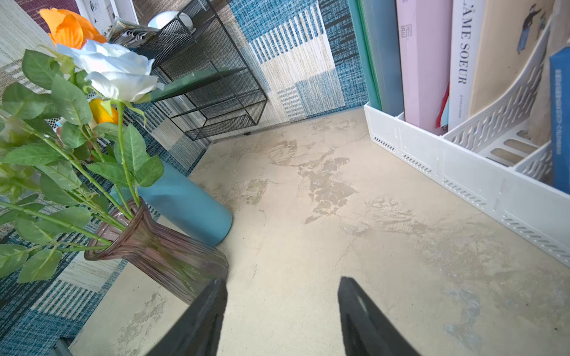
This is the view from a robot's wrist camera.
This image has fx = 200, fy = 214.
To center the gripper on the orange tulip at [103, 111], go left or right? Left.
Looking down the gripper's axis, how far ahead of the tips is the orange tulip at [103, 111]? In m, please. 0.251 m.
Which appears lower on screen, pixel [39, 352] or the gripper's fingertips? Pixel [39, 352].
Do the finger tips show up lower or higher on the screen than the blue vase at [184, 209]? Lower.
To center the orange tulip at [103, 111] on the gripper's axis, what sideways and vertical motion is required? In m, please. Left 0.277 m and up 0.033 m.
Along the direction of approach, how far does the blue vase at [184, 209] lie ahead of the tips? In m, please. 0.277 m.
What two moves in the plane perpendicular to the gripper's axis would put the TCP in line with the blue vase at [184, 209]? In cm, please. Left 20.3 cm and down 15.5 cm.
